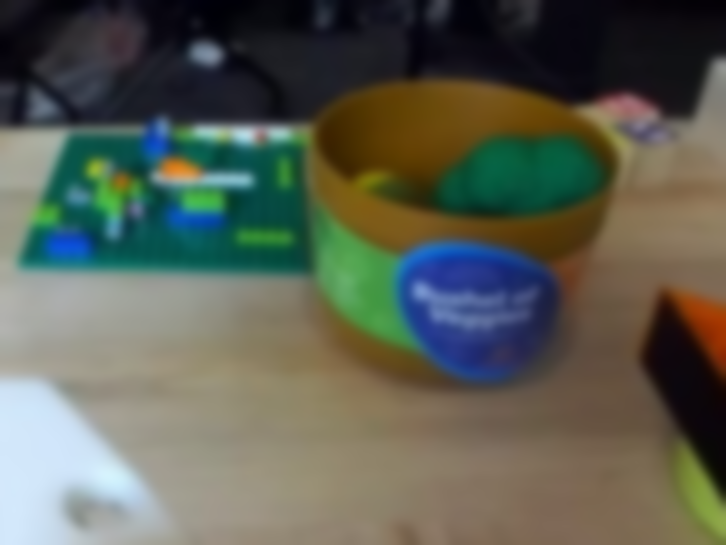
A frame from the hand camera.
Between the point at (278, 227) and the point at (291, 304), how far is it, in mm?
70mm
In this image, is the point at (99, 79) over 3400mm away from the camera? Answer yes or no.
no
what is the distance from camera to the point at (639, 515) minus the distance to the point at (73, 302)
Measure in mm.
-83mm
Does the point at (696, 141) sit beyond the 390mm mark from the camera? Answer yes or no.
yes
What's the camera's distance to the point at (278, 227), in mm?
561mm
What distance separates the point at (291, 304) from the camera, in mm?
508mm
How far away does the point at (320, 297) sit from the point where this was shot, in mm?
517mm
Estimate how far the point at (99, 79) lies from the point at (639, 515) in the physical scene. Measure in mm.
2483mm
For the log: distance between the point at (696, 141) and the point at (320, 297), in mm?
331mm
